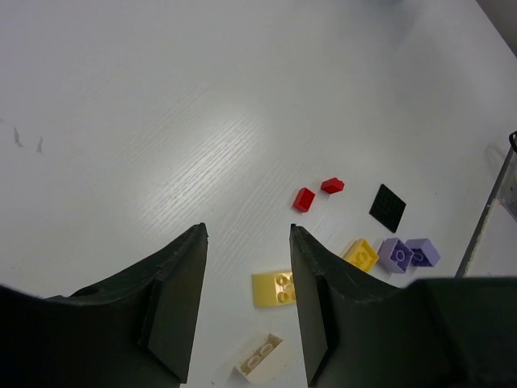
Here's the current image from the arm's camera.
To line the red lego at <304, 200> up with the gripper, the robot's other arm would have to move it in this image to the left.
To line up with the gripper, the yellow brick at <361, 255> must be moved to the left in this image.
